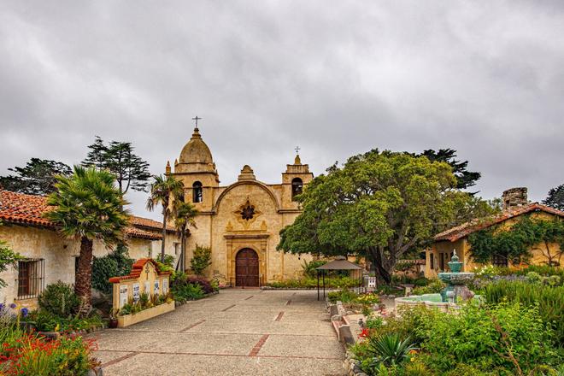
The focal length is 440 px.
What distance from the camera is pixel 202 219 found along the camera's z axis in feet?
108

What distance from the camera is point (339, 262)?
822 inches

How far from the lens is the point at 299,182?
32.5 meters

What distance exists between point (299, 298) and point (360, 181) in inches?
280

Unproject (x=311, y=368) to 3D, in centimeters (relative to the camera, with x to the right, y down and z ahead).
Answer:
(57, 347, 848)

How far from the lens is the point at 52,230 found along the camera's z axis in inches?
547

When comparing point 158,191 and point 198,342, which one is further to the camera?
point 158,191

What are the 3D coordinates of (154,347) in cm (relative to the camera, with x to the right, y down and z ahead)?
(-306, 382, 1059)

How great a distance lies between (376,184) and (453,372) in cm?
1571

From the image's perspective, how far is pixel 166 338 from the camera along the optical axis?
1175cm

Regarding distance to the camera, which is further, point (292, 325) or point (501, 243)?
point (501, 243)

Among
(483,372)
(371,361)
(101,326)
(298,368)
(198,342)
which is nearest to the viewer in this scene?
(483,372)

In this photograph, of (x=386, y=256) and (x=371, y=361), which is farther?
(x=386, y=256)

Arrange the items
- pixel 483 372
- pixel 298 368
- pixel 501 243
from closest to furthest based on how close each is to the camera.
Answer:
pixel 483 372
pixel 298 368
pixel 501 243

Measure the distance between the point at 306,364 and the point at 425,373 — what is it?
3465mm

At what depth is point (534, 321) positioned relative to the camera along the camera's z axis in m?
6.74

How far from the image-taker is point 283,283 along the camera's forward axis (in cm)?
2992

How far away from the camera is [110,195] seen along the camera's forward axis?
1407 centimetres

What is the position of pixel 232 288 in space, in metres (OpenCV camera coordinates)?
(-3.48, 7.11, 31.33)

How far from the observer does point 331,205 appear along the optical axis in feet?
68.3

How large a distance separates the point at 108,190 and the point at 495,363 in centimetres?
1184

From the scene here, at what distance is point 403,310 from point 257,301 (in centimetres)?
1374

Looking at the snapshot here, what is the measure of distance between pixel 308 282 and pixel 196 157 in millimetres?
12652
